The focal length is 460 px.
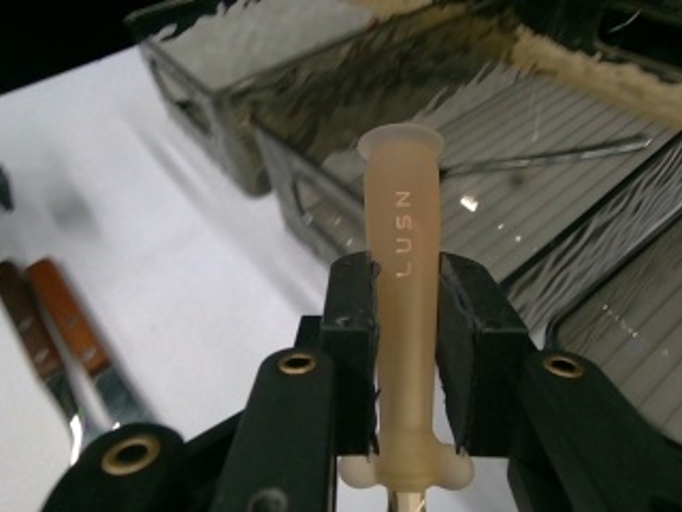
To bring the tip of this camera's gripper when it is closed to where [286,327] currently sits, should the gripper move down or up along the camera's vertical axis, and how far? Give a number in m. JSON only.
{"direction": "down", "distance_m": 0.030}

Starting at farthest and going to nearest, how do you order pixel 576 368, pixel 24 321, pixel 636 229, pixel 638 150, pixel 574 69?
pixel 574 69 > pixel 638 150 > pixel 24 321 > pixel 636 229 > pixel 576 368

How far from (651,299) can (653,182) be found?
0.060 m

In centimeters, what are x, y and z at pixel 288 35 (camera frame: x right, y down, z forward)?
(-4.6, -19.7, 41.5)

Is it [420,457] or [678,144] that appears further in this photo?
[678,144]

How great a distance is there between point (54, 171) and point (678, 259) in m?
0.414

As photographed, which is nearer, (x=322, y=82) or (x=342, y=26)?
(x=322, y=82)

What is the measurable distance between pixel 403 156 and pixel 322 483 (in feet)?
0.203

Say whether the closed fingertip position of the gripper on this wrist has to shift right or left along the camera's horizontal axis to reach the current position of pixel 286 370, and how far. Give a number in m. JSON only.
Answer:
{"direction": "left", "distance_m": 0.020}

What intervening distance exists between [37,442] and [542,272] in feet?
0.751

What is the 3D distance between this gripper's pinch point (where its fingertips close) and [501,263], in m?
0.150

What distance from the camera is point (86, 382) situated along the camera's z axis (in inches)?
8.96

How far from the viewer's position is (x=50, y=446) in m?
0.211

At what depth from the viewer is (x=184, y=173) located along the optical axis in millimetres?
333

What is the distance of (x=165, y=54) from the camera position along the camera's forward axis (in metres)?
0.289

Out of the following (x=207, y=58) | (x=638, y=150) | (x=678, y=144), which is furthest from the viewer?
(x=207, y=58)

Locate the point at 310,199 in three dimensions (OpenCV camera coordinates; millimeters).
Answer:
(-15, -28, 229)

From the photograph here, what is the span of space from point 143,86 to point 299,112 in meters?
0.229

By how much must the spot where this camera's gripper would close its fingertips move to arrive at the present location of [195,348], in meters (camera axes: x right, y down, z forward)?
(-0.086, 0.040, 0.123)

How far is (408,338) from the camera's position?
86mm

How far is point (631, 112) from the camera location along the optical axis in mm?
315

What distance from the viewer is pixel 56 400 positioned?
0.222 m

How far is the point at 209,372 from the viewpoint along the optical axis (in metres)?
0.225

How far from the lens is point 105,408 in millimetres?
216

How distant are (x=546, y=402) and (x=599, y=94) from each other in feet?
1.129

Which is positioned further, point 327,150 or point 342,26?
point 342,26

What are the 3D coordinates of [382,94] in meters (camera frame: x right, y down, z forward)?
(0.027, -0.105, 0.301)
